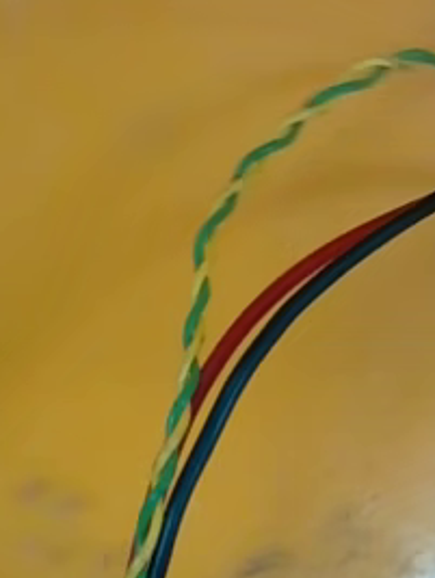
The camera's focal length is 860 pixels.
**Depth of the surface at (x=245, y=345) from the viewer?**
The depth is 4.8 in.

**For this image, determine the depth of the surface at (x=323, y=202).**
Maybe 4.6 in.

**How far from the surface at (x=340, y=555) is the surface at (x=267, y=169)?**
Around 2.4 in, point to point.

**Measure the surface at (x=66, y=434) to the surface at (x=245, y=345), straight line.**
Somewhere around 1.1 in.

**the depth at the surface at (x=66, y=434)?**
It's roughly 4.8 in from the lens.

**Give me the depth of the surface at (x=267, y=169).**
4.5 in, roughly.

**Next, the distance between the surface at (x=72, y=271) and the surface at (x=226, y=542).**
I'd say 1.9 in.

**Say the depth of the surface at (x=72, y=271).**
I'd estimate 4.5 in.

